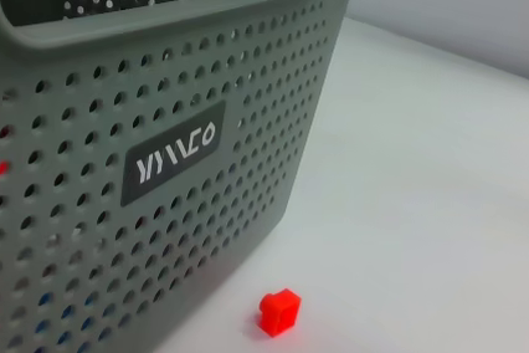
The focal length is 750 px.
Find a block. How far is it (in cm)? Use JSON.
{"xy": [280, 311], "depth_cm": 33.9}
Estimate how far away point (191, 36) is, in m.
0.238
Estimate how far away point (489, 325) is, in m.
0.383
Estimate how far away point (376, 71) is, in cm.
73.5
